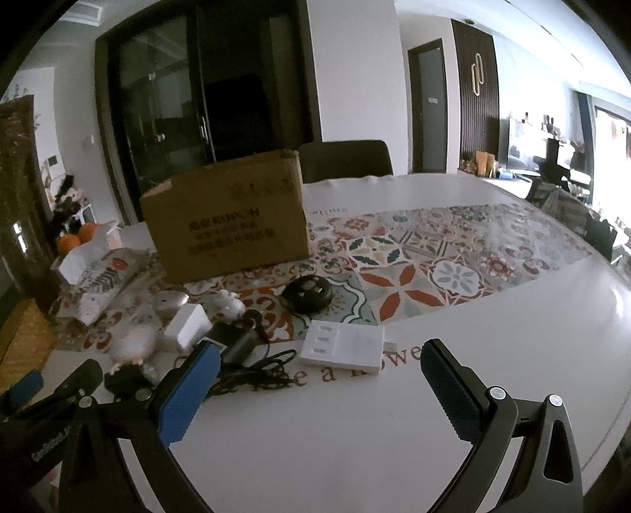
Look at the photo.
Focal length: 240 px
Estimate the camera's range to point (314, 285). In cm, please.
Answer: 27.6 centimetres
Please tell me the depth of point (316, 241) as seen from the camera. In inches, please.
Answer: 16.4 inches
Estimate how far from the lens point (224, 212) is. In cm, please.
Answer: 29.8 centimetres
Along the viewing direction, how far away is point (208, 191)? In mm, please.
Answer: 276 millimetres
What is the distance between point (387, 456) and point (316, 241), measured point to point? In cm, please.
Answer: 34.0 centimetres
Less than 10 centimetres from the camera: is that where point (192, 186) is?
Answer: Nope
